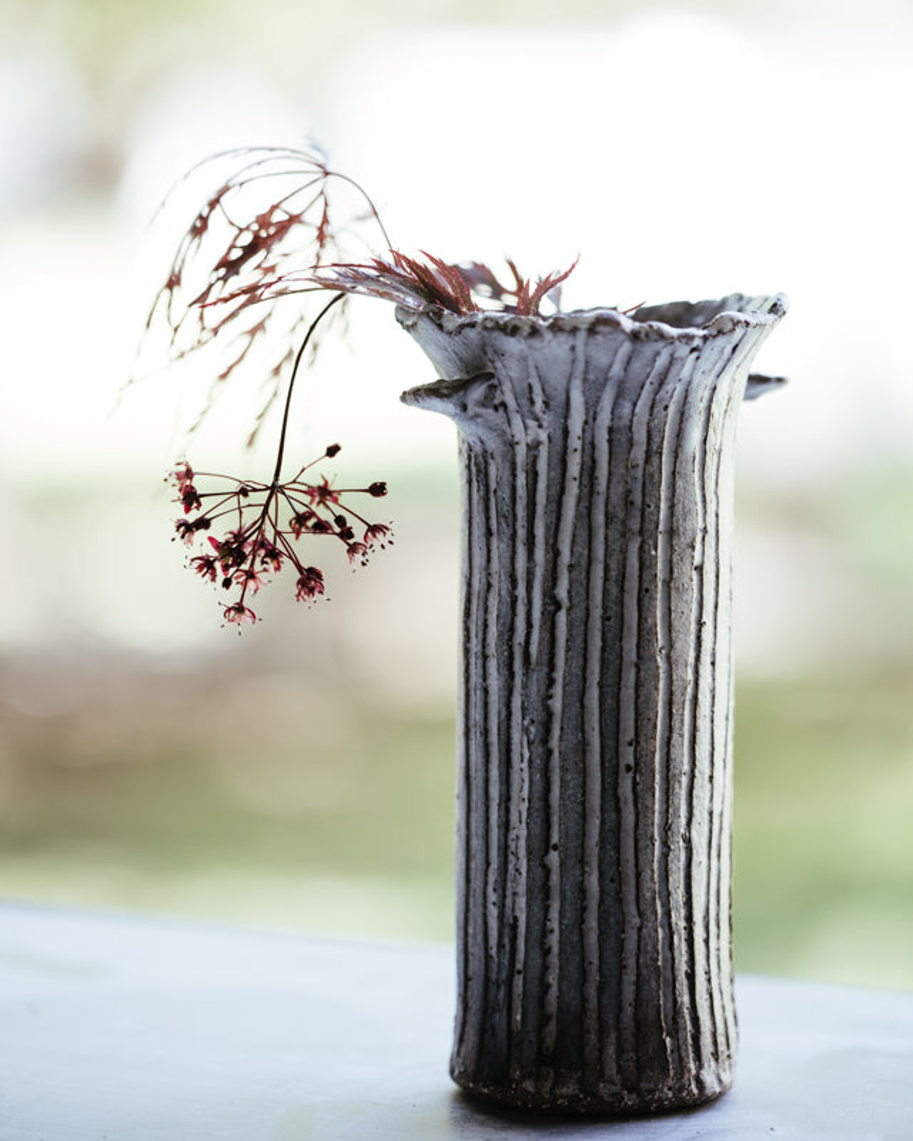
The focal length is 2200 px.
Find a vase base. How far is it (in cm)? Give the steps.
Pixel: (591, 1098)
Edge pixels: (457, 1084), (716, 1098)
Size in pixels = sqrt((716 - 457)^2 + (1098 - 1084)^2) = 259 px
Physical size ≈ 7.0 cm
Depth = focal length * physical size / size in pixels = 2200 * 7.0 / 259 = 59.5 cm
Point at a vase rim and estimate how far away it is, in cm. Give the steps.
Pixel: (619, 320)
Edge pixels: (400, 323), (785, 311)
Size in pixels = sqrt((785 - 400)^2 + (323 - 311)^2) = 385 px
Physical size ≈ 10.0 cm
Depth = focal length * physical size / size in pixels = 2200 * 10.0 / 385 = 57.1 cm
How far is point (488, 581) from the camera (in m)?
0.60
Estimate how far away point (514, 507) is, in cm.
58.8
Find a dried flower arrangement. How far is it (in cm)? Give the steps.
Pixel: (287, 330)
Edge pixels: (240, 625), (325, 159)
Size in pixels = sqrt((325 - 240)^2 + (625 - 159)^2) = 474 px
Physical size ≈ 13.3 cm
Depth = focal length * physical size / size in pixels = 2200 * 13.3 / 474 = 61.7 cm
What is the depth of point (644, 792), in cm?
58.6
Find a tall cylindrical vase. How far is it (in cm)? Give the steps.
Pixel: (598, 695)
Edge pixels: (592, 1111), (598, 313)
Size in pixels = sqrt((598 - 592)^2 + (1111 - 313)^2) = 798 px
Physical size ≈ 21.3 cm
Depth = focal length * physical size / size in pixels = 2200 * 21.3 / 798 = 58.7 cm
